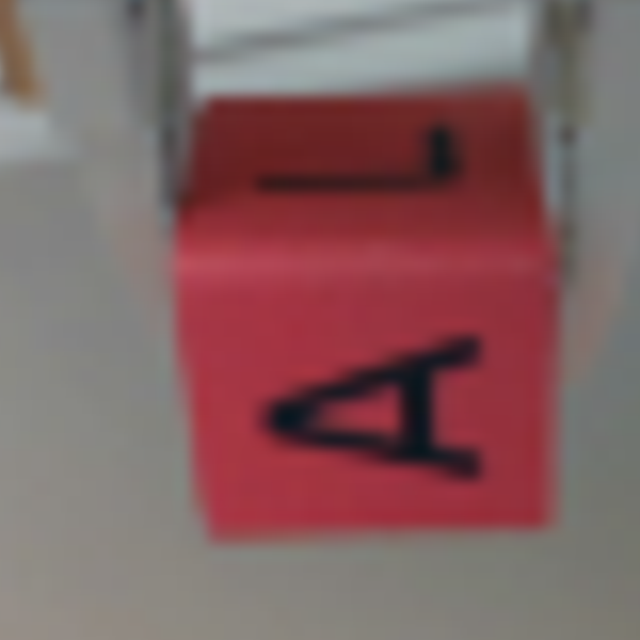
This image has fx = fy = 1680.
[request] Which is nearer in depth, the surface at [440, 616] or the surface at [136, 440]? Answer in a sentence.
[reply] Measured from the camera, the closer of the surface at [440, 616] and the surface at [136, 440] is the surface at [136, 440].
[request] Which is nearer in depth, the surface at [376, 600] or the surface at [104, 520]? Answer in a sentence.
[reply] Measured from the camera, the closer of the surface at [376, 600] and the surface at [104, 520] is the surface at [104, 520].
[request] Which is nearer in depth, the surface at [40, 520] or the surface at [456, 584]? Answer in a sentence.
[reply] Measured from the camera, the closer of the surface at [40, 520] and the surface at [456, 584] is the surface at [40, 520].
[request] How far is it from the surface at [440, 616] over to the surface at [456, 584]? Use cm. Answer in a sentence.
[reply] The segment joining the surface at [440, 616] and the surface at [456, 584] has a length of 1.4 cm.
